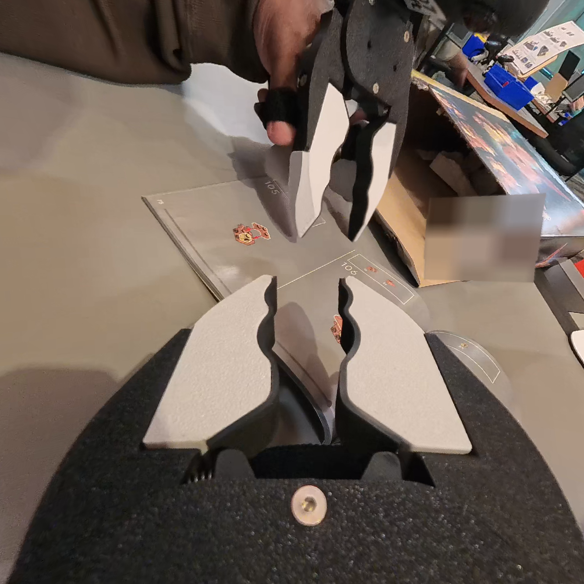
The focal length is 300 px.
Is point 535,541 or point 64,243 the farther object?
point 64,243

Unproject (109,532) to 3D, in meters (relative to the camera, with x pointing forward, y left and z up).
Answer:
(0.047, 0.028, -0.037)

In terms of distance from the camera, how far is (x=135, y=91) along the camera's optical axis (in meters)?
0.24

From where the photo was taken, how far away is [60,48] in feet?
0.71

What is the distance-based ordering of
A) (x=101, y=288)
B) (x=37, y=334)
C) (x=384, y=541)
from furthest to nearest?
1. (x=101, y=288)
2. (x=37, y=334)
3. (x=384, y=541)

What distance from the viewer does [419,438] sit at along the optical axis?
6.2 centimetres

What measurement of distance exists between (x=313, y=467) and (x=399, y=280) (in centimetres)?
14.8

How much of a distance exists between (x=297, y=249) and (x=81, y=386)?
0.15 metres

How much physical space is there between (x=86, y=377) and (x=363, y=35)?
0.762 ft

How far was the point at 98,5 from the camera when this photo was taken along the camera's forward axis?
211mm

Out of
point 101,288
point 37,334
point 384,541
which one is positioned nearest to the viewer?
point 384,541

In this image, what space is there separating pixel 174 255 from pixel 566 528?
0.618ft

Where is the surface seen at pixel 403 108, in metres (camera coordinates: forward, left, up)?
(0.222, -0.086, 0.137)

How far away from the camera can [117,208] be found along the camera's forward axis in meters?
0.18

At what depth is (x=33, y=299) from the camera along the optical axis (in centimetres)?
14.1

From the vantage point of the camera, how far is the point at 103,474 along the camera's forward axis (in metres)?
0.06

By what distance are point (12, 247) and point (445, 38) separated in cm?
212.3

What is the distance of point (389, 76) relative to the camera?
199 mm

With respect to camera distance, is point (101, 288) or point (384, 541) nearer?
point (384, 541)

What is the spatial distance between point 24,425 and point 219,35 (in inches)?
10.40

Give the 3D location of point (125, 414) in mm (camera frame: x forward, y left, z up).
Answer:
(69, 37, -28)

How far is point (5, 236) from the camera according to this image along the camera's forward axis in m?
0.15
